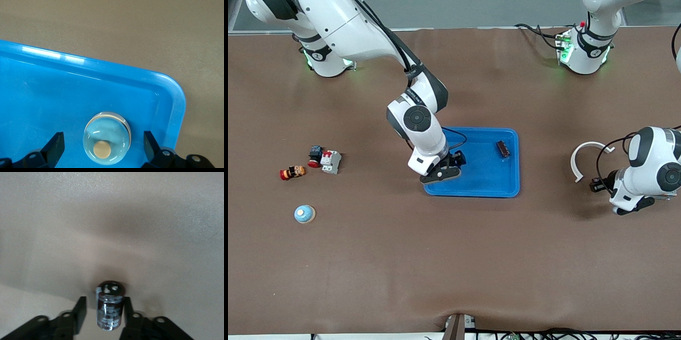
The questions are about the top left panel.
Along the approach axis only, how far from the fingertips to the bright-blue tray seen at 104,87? About 3.1 centimetres along the axis.
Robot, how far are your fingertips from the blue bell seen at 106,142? Looks like 1.4 centimetres.
